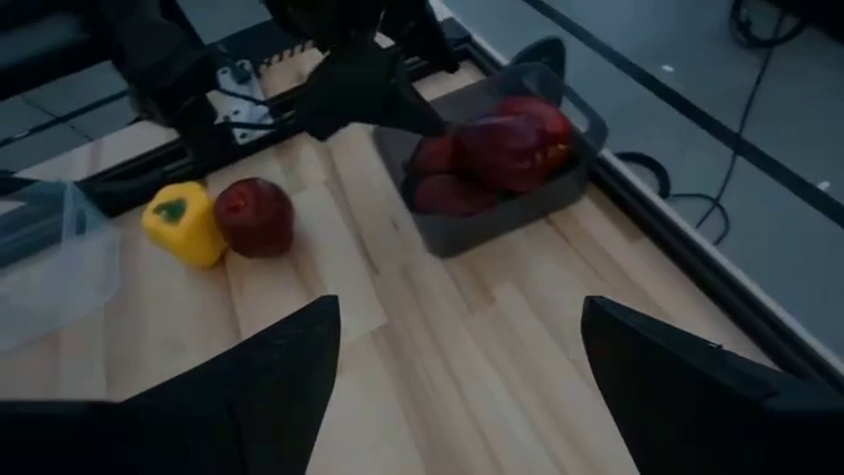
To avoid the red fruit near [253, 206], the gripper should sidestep right.
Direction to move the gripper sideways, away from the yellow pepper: right.
